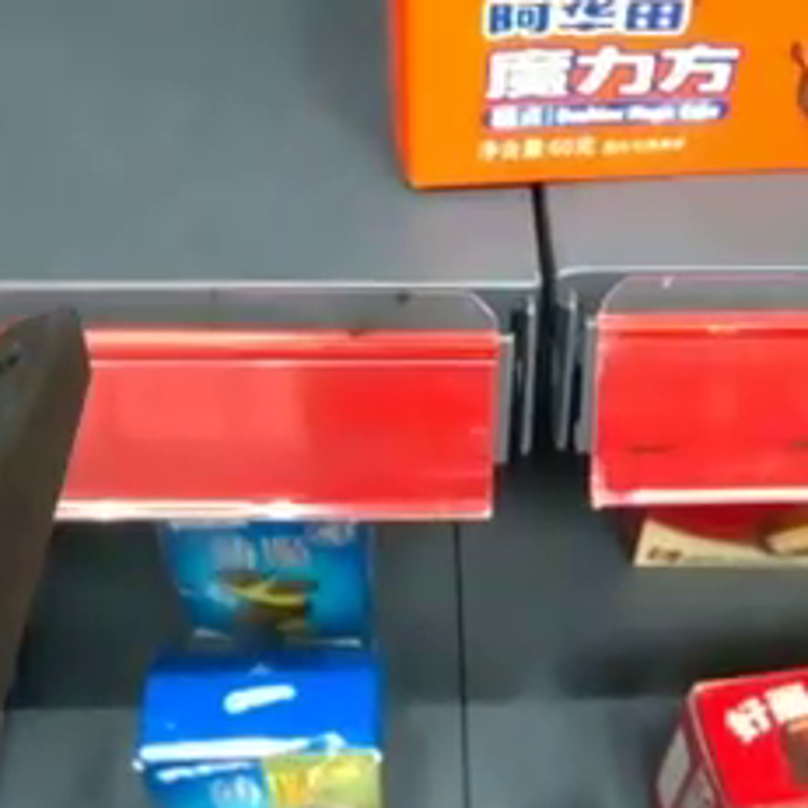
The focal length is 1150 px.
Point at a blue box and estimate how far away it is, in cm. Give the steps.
Position in the image: (260, 722)
Endpoints: (138, 752), (379, 752)
Span in pixels = 379 − 138 = 241 px
Actual span ≈ 9.4 cm
Depth = focal length × actual span / span in pixels = 1150 × 9.4 / 241 = 44.9 cm
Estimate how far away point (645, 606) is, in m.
0.615
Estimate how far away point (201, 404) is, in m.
0.223
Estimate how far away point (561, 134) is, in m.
0.231
